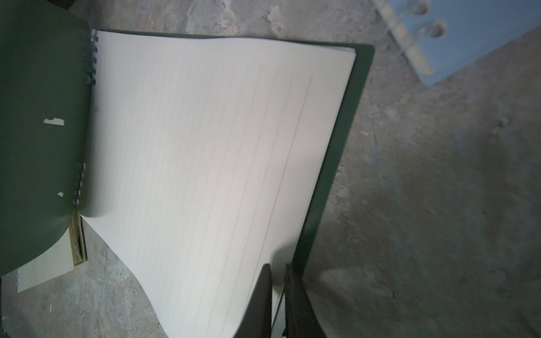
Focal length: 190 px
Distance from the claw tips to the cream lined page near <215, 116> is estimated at 9 cm.
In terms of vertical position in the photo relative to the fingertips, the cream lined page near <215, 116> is further up.
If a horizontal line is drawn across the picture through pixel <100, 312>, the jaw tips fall above it.
